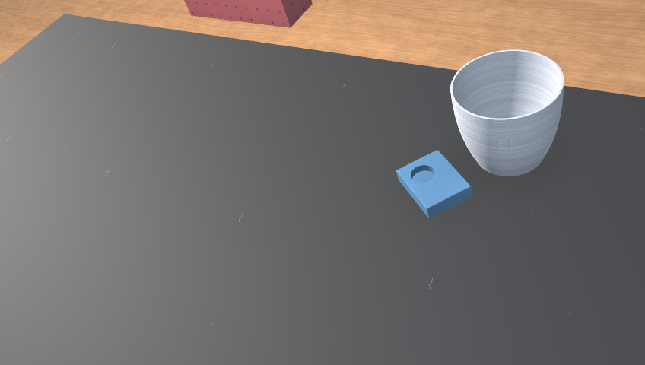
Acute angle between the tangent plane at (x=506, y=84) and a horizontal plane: 82°
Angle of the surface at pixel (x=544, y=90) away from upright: 7°
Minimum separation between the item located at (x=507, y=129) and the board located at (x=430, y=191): 2.0 cm
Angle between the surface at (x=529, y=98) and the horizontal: 78°
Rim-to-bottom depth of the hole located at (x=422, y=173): 0.8 cm
